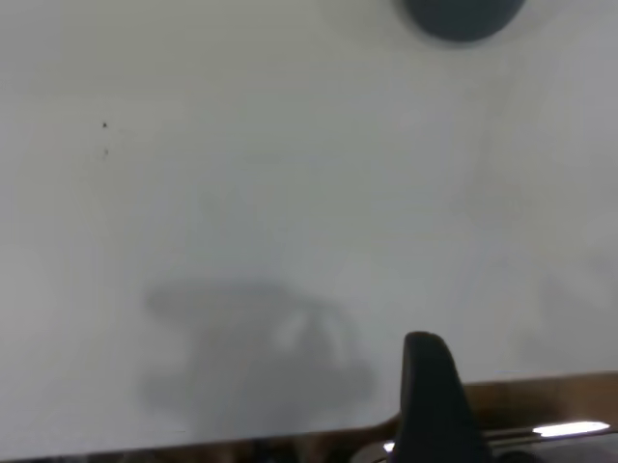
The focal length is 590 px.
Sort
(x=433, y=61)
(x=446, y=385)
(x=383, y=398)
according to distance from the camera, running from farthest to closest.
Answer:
(x=433, y=61), (x=383, y=398), (x=446, y=385)

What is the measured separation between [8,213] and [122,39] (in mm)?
157

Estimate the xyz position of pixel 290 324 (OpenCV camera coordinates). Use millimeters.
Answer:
(-19, 64, 437)

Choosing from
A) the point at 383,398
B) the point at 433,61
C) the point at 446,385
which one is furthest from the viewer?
the point at 433,61

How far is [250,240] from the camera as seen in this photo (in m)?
0.443

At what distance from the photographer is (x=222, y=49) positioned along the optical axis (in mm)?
462

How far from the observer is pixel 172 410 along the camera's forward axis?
42.6 centimetres

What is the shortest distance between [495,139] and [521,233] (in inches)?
3.01

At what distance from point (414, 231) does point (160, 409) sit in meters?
0.227

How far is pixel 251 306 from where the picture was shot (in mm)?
437

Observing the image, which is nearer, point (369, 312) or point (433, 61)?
point (369, 312)

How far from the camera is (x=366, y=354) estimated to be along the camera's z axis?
43.7 cm

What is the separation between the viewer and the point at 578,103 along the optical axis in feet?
1.548

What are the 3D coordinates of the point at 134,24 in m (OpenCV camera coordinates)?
(-0.139, -0.166, 0.460)

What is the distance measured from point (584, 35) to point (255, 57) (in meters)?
0.264

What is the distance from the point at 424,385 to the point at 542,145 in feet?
1.347

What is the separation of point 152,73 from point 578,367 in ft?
1.281

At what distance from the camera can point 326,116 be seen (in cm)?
45.9

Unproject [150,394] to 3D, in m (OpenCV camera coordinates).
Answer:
(-0.118, 0.112, 0.426)

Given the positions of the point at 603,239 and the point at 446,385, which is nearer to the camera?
the point at 446,385

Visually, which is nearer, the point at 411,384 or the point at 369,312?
the point at 411,384

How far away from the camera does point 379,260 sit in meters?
0.446

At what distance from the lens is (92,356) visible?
1.402 ft
